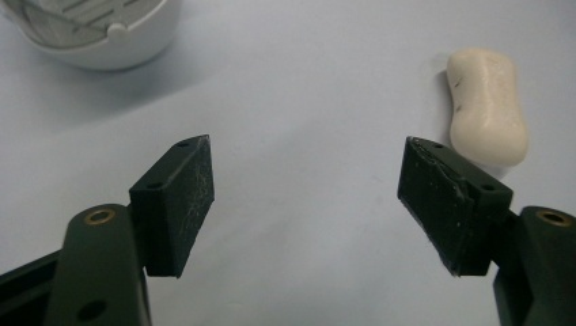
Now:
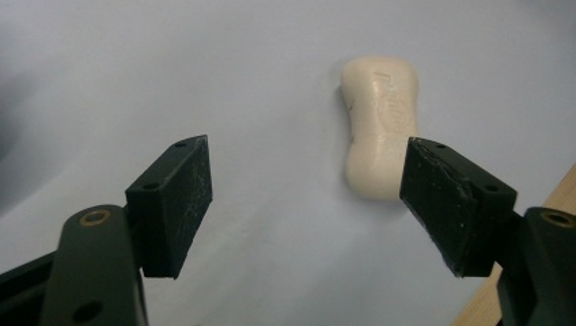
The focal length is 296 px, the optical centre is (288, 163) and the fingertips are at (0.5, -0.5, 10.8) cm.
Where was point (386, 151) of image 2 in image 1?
[495, 117]
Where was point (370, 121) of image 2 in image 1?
[480, 92]
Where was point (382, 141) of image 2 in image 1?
[491, 109]
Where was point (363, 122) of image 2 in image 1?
[473, 93]
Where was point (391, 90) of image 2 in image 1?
[499, 73]
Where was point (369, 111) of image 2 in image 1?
[480, 84]
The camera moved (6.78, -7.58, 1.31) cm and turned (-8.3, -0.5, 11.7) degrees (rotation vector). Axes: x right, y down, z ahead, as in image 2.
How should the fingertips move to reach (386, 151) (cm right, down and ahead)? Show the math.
Same point in image 1: (495, 117)
Lens distortion: small
Without the rotation = (495, 117) rotated by (8.3, 0.5, -11.7) degrees = (489, 27)
Shift in y = 27 - 151 = -124 px
Pixels from centre = 27 - 163 = -136 px
Depth = (focal length * move down - pixels from centre * move ahead) / shift = (296 * (-7.58) - (-136) * 1.31) / (-124) = (-2243.68 - (-178.16)) / (-124) = -2065.52 / (-124) = 16.7 cm
Right of the camera = (x - centre x) * depth / focal length = (386 - 288) * 16.7 / 296 = 5.5 cm
Down from the camera = (y - centre y) * depth / focal length = (151 - 163) * 16.7 / 296 = -0.7 cm
From the fingertips = (right, down, depth) - fingertips = (5.5, -0.7, 16.7) - (0.5, -0.5, 10.8) = (5.0, -0.2, 5.9) cm
Between the fingers? no
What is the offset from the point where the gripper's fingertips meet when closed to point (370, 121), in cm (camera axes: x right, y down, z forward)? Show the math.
Same point in image 1: (480, 92)
Lens distortion: small
Without the rotation = (480, 92) rotated by (8.3, 0.5, -11.7) degrees = (471, 3)
Shift in y = 3 - 121 = -118 px
Pixels from centre = 3 - 163 = -160 px
Depth = (focal length * move down - pixels from centre * move ahead) / shift = (296 * (-7.58) - (-160) * 1.31) / (-118) = (-2243.68 - (-209.6)) / (-118) = -2034.08 / (-118) = 17.2 cm
Right of the camera = (x - centre x) * depth / focal length = (370 - 288) * 17.2 / 296 = 4.8 cm
Down from the camera = (y - centre y) * depth / focal length = (121 - 163) * 17.2 / 296 = -2.4 cm
From the fingertips = (right, down, depth) - fingertips = (4.8, -2.4, 17.2) - (0.5, -0.5, 10.8) = (4.3, -1.9, 6.4) cm
Between the fingers? no
